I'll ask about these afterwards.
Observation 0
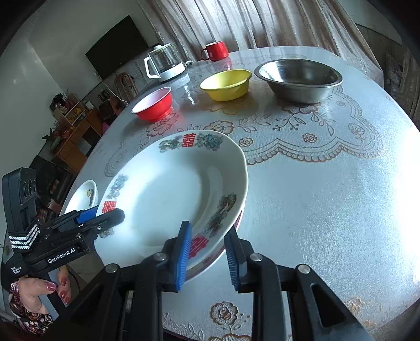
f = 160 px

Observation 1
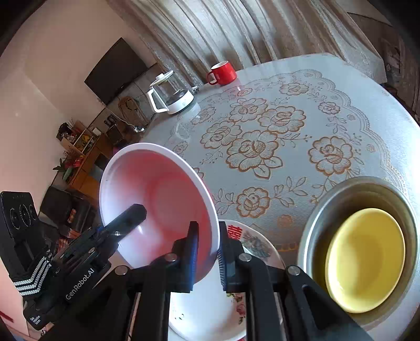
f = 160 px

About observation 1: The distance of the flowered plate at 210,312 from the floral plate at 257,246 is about 0.112 meters.
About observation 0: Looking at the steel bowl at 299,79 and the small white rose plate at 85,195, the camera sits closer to the steel bowl.
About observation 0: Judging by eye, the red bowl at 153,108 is 0.324 meters from the camera.
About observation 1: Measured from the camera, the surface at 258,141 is 0.316 meters away.
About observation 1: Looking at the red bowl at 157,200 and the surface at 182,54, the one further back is the surface at 182,54.
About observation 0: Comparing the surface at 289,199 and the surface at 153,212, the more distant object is the surface at 153,212.
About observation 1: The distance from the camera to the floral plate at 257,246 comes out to 0.172 meters.
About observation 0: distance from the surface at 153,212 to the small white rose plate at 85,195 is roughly 0.242 meters
